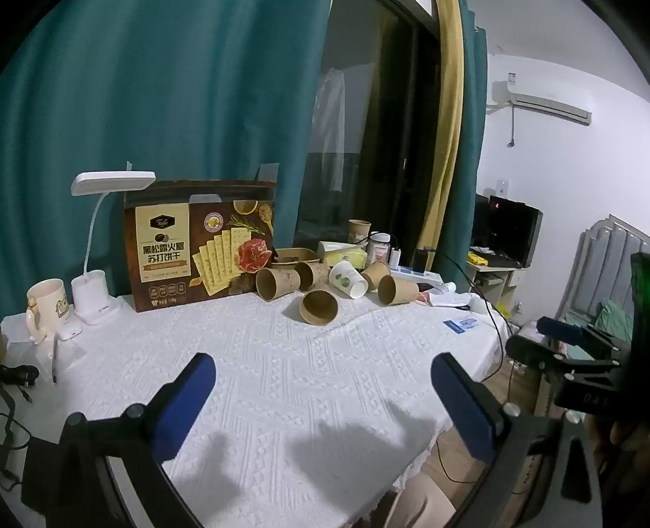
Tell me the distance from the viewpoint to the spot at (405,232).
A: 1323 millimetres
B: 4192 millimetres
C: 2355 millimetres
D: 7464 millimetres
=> A: 1323 millimetres
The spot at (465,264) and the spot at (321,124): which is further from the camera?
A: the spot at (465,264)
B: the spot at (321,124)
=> B: the spot at (321,124)
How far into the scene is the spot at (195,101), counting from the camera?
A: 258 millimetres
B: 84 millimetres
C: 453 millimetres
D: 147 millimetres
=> C: 453 millimetres
